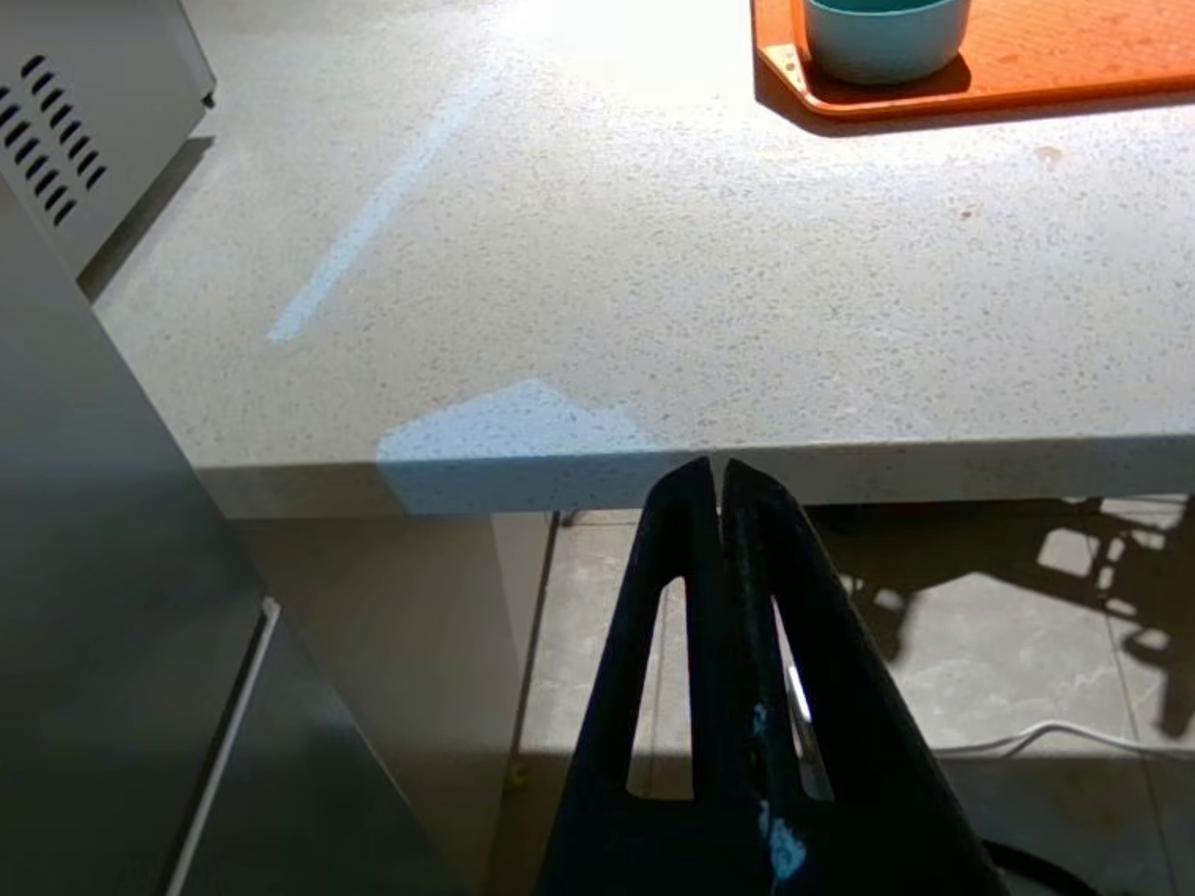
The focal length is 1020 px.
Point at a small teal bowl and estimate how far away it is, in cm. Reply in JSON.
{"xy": [890, 38], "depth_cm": 62.9}
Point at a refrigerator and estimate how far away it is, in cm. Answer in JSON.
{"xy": [22, 833], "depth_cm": 31.7}
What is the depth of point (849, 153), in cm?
62.0
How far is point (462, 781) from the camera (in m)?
1.028
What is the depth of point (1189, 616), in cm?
128.8
